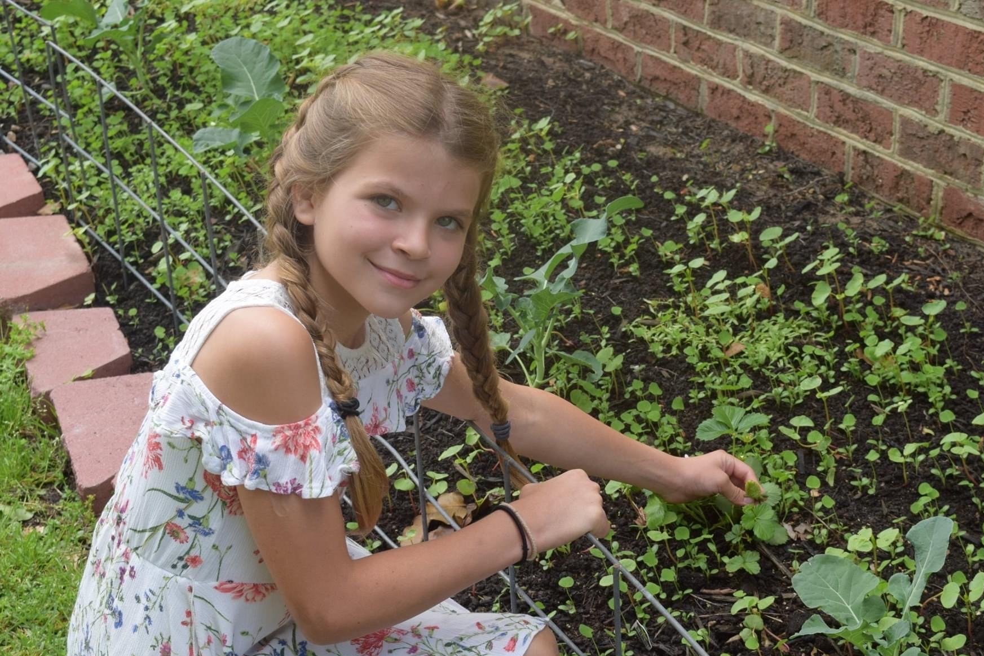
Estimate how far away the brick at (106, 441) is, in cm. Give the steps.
Edge pixels: (100, 377), (99, 511)
Real span ~ 35.4 cm
Span in pixels = sqrt((100 - 99)**2 + (511 - 377)**2) = 134 px
Focal length ~ 1220 px
Distance from the camera = focal length * real span / span in pixels = 1220 * 35.4 / 134 = 322.3 cm
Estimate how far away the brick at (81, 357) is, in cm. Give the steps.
Edge pixels: (26, 365), (130, 350)
Real span ~ 30.4 cm
Span in pixels = sqrt((130 - 26)**2 + (365 - 350)**2) = 105 px
Distance from the camera = focal length * real span / span in pixels = 1220 * 30.4 / 105 = 353.2 cm
